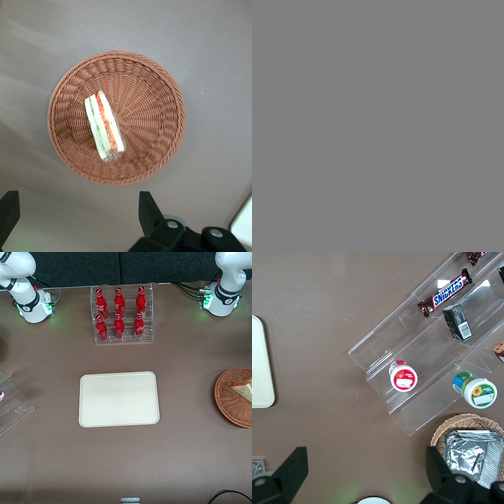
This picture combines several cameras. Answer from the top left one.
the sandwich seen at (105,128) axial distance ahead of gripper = 24 centimetres
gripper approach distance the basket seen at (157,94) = 31 centimetres
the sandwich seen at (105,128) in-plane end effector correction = right by 3 centimetres / up by 1 centimetre
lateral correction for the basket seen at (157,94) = right
